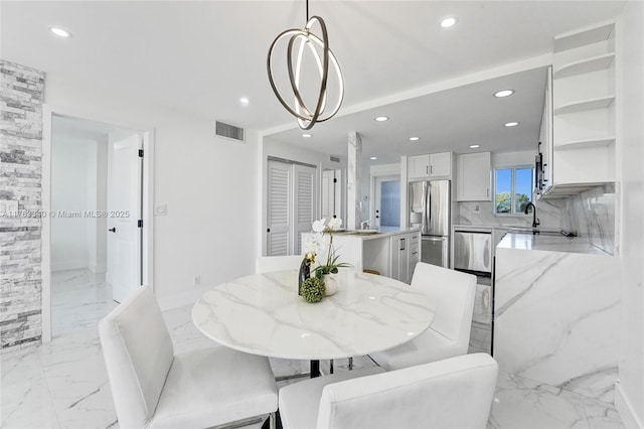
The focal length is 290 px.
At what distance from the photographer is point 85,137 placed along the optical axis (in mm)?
4832

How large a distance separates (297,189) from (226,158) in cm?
135

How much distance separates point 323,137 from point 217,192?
1.69 meters

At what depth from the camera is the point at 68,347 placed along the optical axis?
242cm

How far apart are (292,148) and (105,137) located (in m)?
3.17

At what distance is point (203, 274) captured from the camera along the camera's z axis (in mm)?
3676

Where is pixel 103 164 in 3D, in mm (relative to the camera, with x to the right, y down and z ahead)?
(-3851, -876, 5152)

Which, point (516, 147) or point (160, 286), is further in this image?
point (516, 147)

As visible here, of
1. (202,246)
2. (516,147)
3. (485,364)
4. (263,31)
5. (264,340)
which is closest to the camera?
(485,364)

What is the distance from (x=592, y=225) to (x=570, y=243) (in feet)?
1.03

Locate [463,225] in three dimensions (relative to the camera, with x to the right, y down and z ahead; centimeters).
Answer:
(258, 19, 535)

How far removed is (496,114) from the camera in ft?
10.5

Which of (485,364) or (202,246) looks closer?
(485,364)

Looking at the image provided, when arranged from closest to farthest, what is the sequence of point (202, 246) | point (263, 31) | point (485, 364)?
point (485, 364) < point (263, 31) < point (202, 246)

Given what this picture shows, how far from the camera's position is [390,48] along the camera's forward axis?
82.4 inches

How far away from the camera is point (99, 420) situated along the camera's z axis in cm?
160

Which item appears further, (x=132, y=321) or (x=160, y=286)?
(x=160, y=286)

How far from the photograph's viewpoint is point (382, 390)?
0.63 meters

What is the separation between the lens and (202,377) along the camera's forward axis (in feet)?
4.06

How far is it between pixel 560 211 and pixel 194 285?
534 centimetres

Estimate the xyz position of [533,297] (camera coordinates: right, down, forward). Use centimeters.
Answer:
(142, 56, 197)

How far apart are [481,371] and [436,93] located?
2.54 metres

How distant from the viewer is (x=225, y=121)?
3814 millimetres
